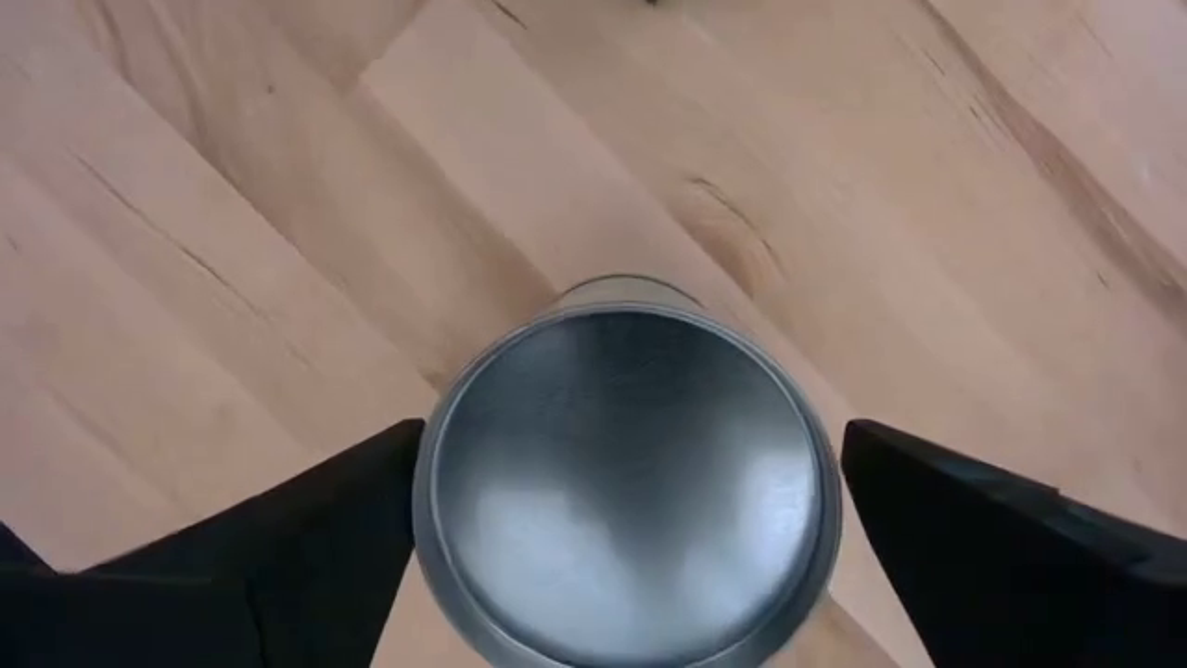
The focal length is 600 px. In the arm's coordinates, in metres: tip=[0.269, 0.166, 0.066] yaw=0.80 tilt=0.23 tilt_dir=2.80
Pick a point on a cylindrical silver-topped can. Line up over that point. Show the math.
Cylindrical silver-topped can: pixel (627, 503)
Where the gripper would land: (645, 439)
Offset right in the picture ≈ -0.001 m
Offset up in the picture ≈ -0.006 m
Picture right, in the arm's axes = (cos(yaw), sin(yaw)) = (cos(0.80), sin(0.80)) = (0.697, 0.717)
Picture up, in the arm's axes = (-sin(yaw), cos(yaw)) = (-0.717, 0.697)
Move = offset right × picture right + offset up × picture up = -0.001 × (0.697, 0.717) + (-0.006) × (-0.717, 0.697) = (0.004, -0.005) m
New position = tip + move = (0.269, 0.166) + (0.004, -0.005) = (0.273, 0.161) m
Distance to move = √(0.004² + (-0.005)²) = 0.006 m
Lined up before moving (within 0.02 m)? 0.006 < 0.02, so yes
